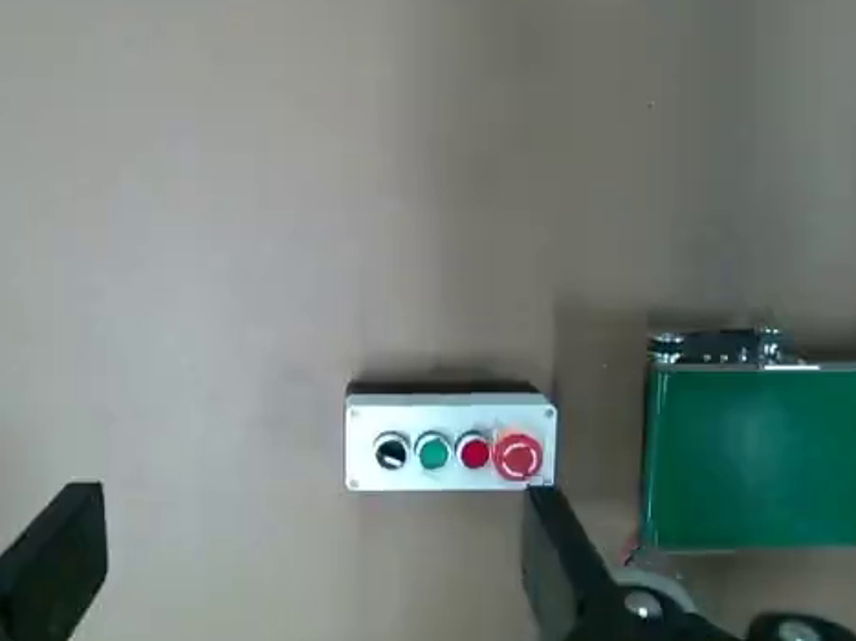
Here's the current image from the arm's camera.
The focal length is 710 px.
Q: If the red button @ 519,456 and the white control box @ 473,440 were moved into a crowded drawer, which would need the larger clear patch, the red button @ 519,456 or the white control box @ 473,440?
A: The white control box.
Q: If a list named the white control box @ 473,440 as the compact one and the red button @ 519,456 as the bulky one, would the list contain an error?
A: Yes.
